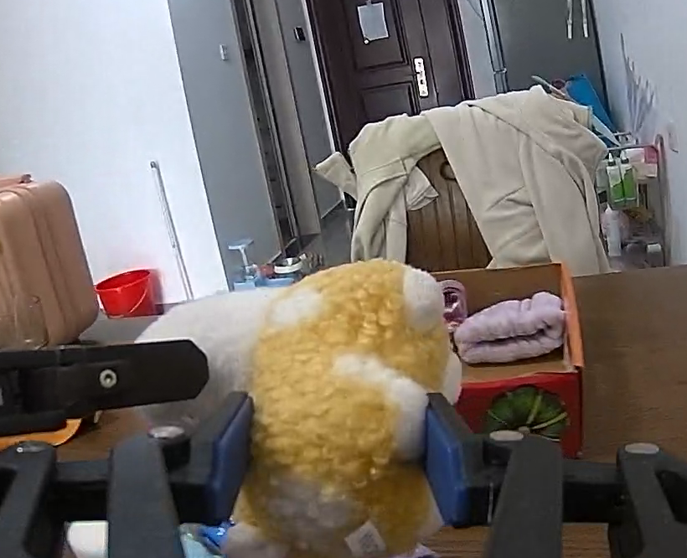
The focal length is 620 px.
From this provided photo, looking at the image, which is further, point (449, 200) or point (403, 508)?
point (449, 200)

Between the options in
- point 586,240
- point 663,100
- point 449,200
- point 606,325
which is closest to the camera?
point 606,325

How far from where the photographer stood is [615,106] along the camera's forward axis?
2569mm

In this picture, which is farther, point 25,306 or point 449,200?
point 449,200

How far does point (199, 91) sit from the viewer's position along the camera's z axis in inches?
117.25

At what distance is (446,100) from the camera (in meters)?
4.62

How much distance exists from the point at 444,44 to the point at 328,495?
4783 millimetres

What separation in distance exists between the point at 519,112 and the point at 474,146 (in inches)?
4.45

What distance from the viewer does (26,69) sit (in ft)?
9.66

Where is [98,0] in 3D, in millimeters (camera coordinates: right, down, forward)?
(-1231, -1390, 2732)

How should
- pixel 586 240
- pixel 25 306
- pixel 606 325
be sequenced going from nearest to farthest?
1. pixel 606 325
2. pixel 25 306
3. pixel 586 240

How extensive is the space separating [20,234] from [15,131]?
2.89m

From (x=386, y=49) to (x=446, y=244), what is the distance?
3.77m

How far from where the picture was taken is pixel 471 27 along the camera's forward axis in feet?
14.30

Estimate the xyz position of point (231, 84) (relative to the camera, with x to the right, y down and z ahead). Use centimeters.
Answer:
(-63.2, -109.7, 336.4)

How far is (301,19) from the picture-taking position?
14.908 ft

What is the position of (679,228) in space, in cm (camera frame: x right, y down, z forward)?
(105.5, -15.3, 175.5)

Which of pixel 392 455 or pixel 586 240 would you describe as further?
pixel 586 240

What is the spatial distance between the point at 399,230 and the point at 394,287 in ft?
3.57

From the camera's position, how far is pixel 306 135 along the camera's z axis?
4436mm

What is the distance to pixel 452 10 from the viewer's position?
436.7 cm

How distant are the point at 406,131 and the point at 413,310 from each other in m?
1.14

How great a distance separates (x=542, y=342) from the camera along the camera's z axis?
52.3 centimetres
